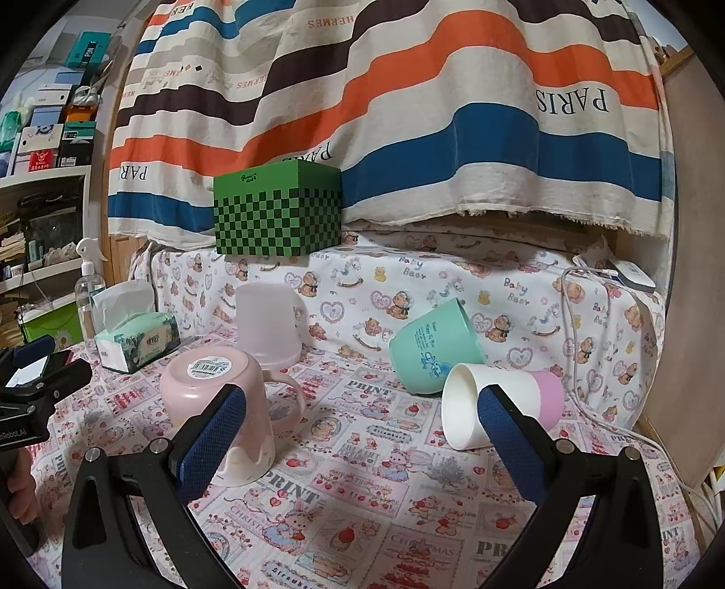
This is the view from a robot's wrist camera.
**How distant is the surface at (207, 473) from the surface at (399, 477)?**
17.5 cm

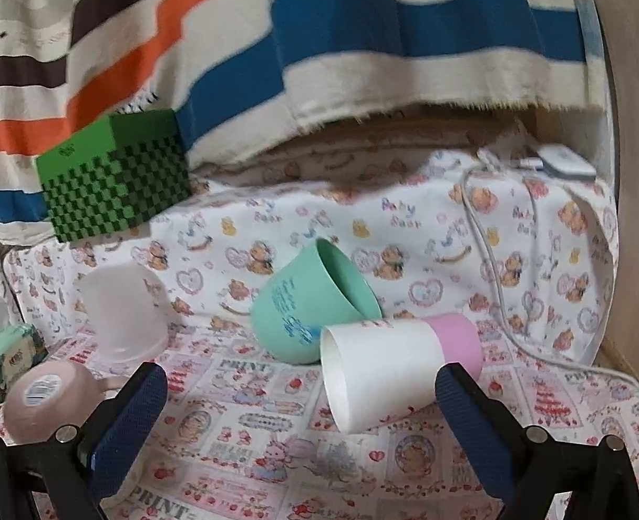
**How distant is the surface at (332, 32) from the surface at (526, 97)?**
18.4 cm

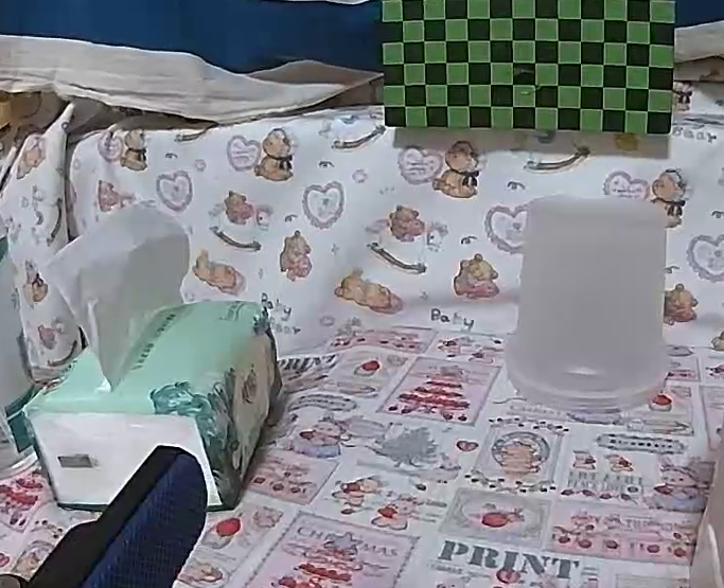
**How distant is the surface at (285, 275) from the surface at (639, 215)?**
25.2 cm

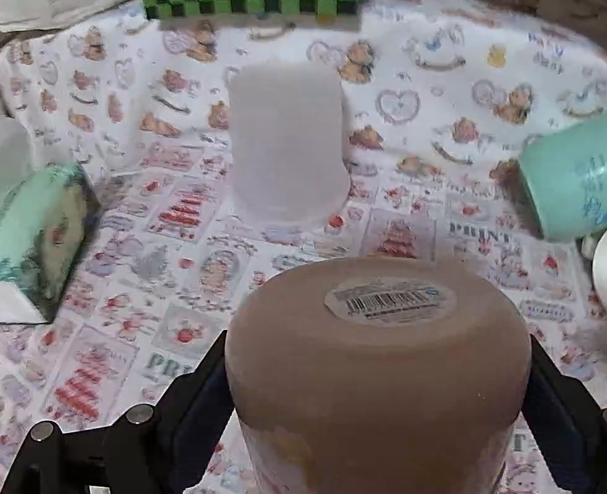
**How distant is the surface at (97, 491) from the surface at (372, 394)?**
20.1 cm

